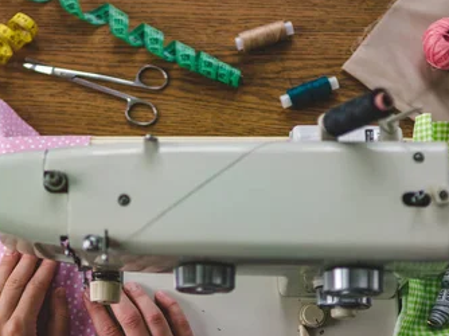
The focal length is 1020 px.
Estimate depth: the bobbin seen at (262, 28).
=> From the viewpoint of this photo, the bobbin seen at (262, 28) is 101.2 cm away.
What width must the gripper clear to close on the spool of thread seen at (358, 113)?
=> The true width of the spool of thread seen at (358, 113) is 2.0 cm.
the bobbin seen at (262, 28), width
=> The real-world width of the bobbin seen at (262, 28) is close to 2.1 cm.
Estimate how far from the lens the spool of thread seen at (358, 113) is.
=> From the viewpoint of this photo, the spool of thread seen at (358, 113) is 72.4 cm away.
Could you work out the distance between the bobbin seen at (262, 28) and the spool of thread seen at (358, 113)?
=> Measured point to point, the bobbin seen at (262, 28) and the spool of thread seen at (358, 113) are 31.9 cm apart.
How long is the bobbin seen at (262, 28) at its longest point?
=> A ruler laid along the bobbin seen at (262, 28) would read about 5.9 cm.
